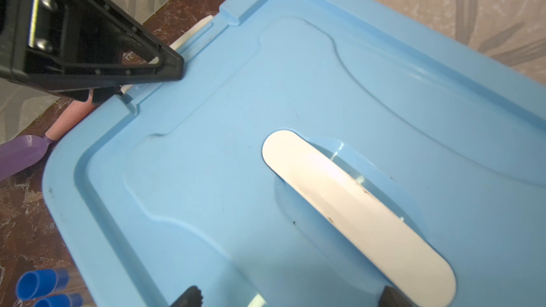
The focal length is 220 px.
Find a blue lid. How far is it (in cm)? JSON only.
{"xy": [478, 153], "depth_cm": 11.3}
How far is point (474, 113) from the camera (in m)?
0.12
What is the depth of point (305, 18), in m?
0.16
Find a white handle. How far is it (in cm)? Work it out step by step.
Location: (410, 262)
Opposite edges: (344, 236), (378, 200)
Size in pixels = √((378 − 344)² + (236 − 200)²) = 50 px
Physical size ≈ 2.4 cm
Depth = focal length × physical size / size in pixels = 220 × 2.4 / 50 = 10.6 cm
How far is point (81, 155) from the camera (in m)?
0.14
